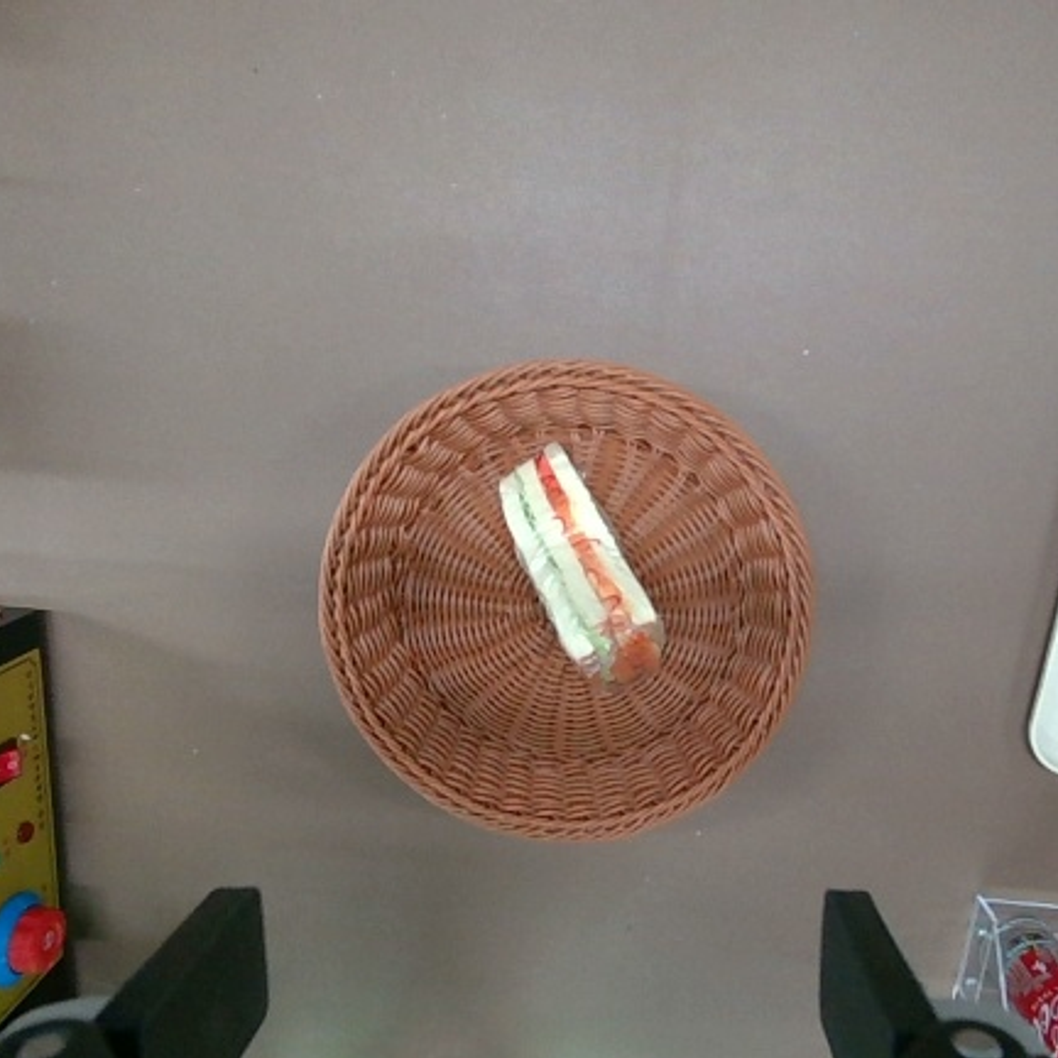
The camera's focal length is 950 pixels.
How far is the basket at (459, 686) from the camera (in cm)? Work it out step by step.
Actual size ≈ 28.9 cm
Opposite edges: (322, 600), (811, 600)
Apparent size = 811 - 322 = 489 px
Distance = focal length · actual size / apparent size = 950 · 28.9 / 489 = 56.1 cm
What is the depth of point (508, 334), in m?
0.577
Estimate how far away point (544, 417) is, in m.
0.567
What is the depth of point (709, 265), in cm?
56.7
